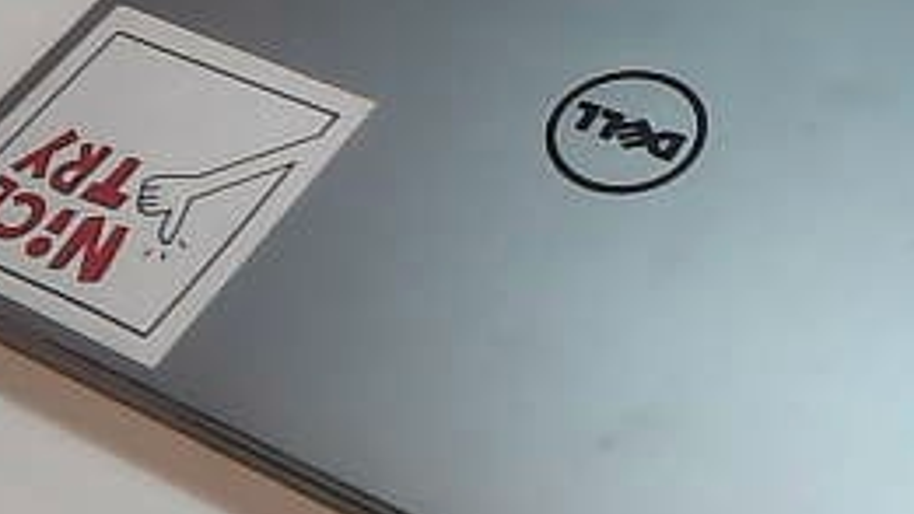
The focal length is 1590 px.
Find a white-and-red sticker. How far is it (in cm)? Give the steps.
Position in the image: (110, 208)
Endpoints: (21, 302), (237, 50)
Size in pixels = sqrt((237 - 21)^2 + (302 - 50)^2) = 332 px
Physical size ≈ 8.9 cm
Depth = focal length * physical size / size in pixels = 1590 * 8.9 / 332 = 42.6 cm
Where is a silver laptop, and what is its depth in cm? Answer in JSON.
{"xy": [793, 260], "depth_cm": 36.5}
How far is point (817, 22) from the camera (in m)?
0.408
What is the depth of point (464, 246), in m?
0.379
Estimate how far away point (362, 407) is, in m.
0.356
